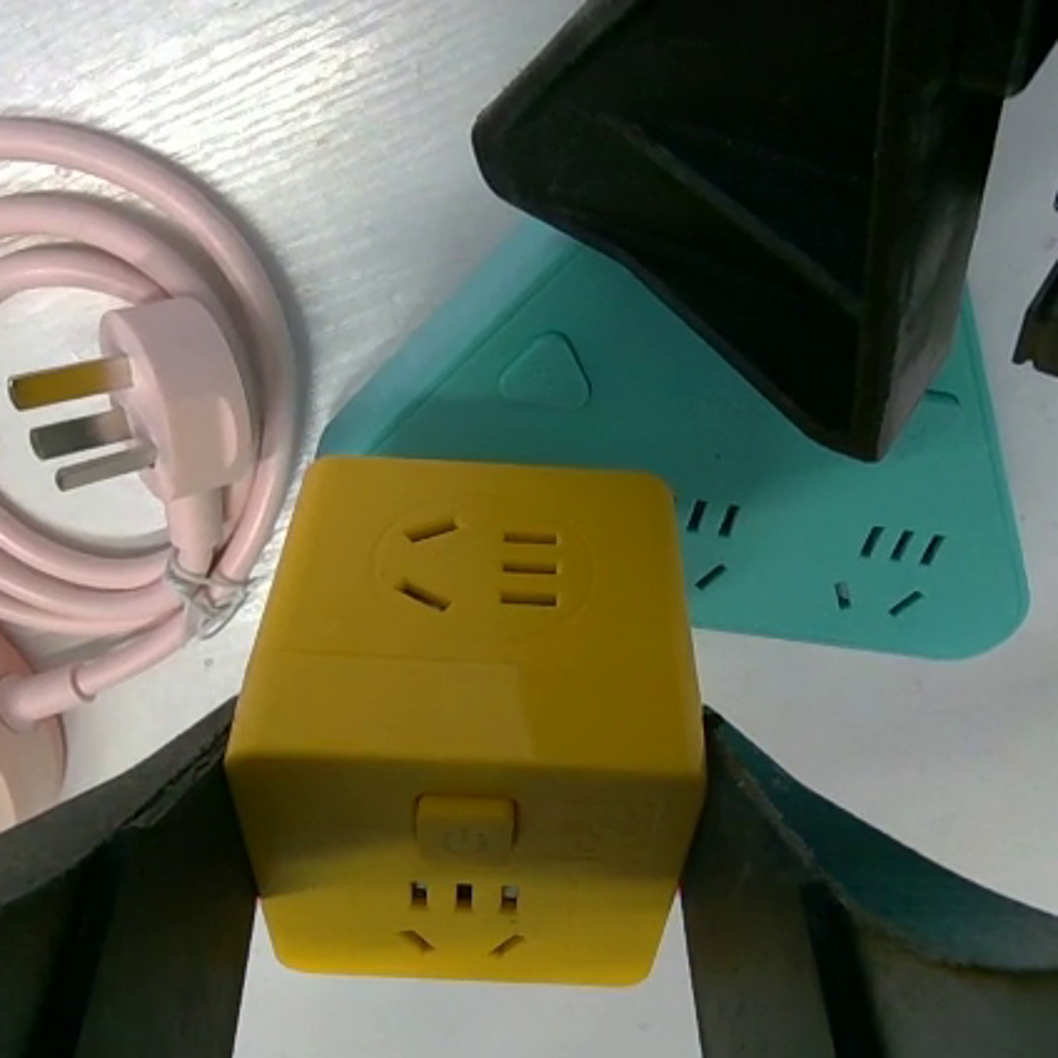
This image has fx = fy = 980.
With pixel columns counted from the left edge, is the centre column minus the plug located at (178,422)'s column negative or positive?
positive

Suppose the plug and the yellow cube socket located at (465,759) were aligned directly in front of the lens, one behind the other. Which would be hidden, the yellow cube socket or the plug?
the plug

Suppose the image is cut down the middle and the two halves trade places. Would the plug then sit in the right-hand half?
yes

Subtracting the camera distance of the yellow cube socket from that of the plug, is the result negative or positive?
positive

